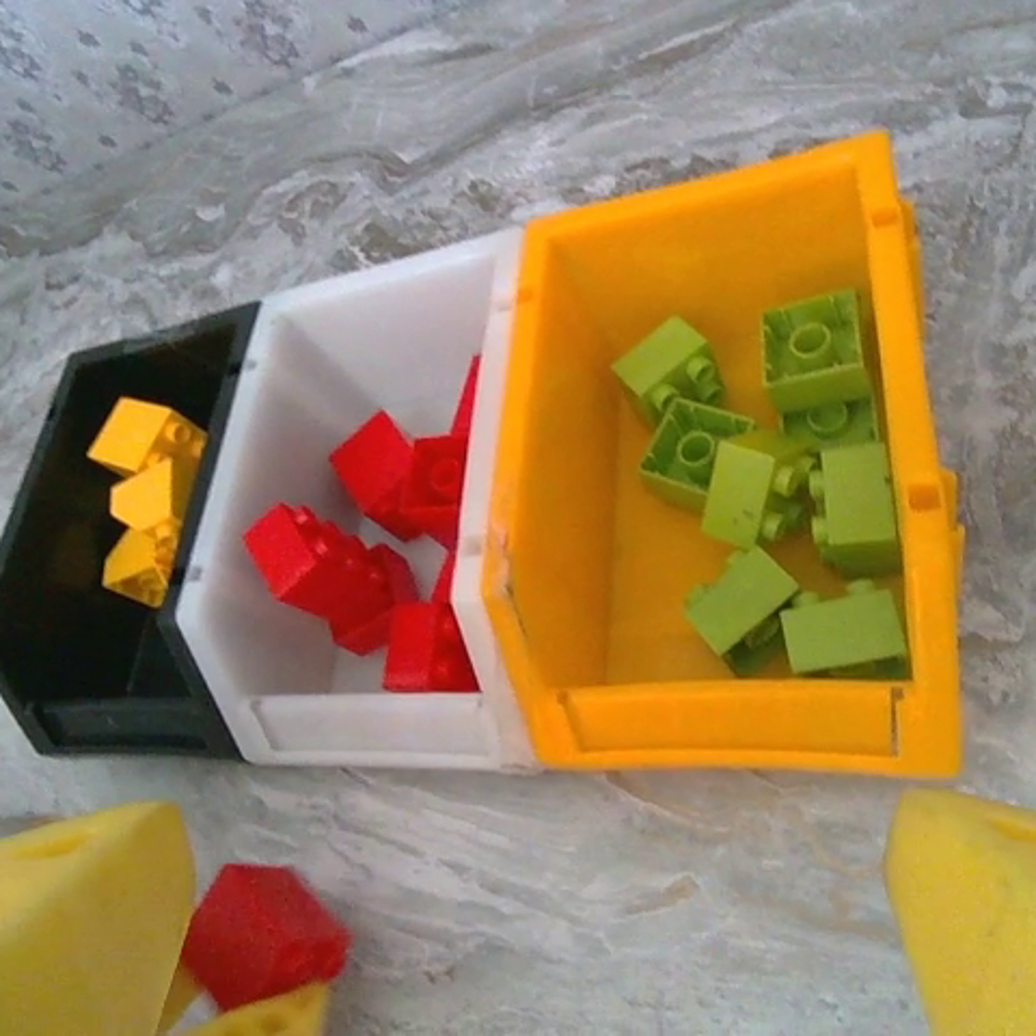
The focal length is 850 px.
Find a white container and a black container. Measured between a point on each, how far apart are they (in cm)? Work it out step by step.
White container: pixel (346, 346), depth ≈ 35.0 cm
Black container: pixel (91, 668), depth ≈ 37.8 cm
Gap in the image plane ≈ 18.5 cm
Depth gap = 37.8 - 35.0 = 2.8 cm
Distance = √(gap in the image plane² + depth gap²) = √(18.5² + 2.8²) = 18.7 cm
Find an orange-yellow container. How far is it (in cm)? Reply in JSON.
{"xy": [592, 566], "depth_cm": 29.4}
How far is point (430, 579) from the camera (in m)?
0.346
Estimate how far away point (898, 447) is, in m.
0.207
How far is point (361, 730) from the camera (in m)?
0.286
